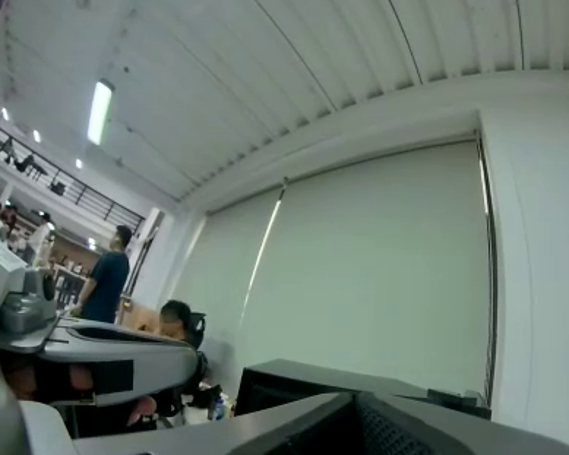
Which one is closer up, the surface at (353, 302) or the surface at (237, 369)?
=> The surface at (353, 302)
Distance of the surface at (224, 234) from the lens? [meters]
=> ~2.9 m
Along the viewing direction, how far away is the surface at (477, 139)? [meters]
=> ~1.2 m
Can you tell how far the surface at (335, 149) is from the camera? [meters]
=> ~2.0 m
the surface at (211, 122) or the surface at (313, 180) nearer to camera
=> The surface at (313, 180)
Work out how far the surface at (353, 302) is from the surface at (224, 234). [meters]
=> ~2.1 m
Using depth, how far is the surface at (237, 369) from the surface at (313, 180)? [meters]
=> ~1.8 m
